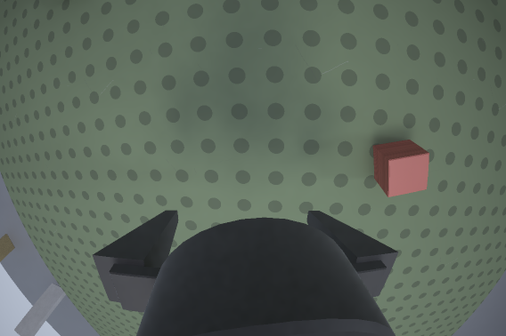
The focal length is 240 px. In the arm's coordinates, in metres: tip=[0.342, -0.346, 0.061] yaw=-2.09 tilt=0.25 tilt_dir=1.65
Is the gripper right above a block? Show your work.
Block: at (401, 167)
Going straight down, the gripper lands at: (255, 170)
Offset right in the image: about 0.109 m
Offset up in the image: about 0.031 m
Image right, in the arm's axes = (cos(yaw), sin(yaw)) = (cos(-2.09), sin(-2.09)) = (-0.496, -0.868)
Image up, in the arm's axes = (-sin(yaw), cos(yaw)) = (0.868, -0.496)
Move = offset right * image right + offset up * image up = 0.109 * (-0.496, -0.868) + 0.031 * (0.868, -0.496) = (-0.027, -0.110) m
New position = tip + move = (0.342, -0.346) + (-0.027, -0.110) = (0.315, -0.456) m
Distance to move = sqrt((-0.027)^2 + (-0.110)^2) = 0.113 m
Lined up (within 0.02 m)? 0.113 >= 0.02, so no
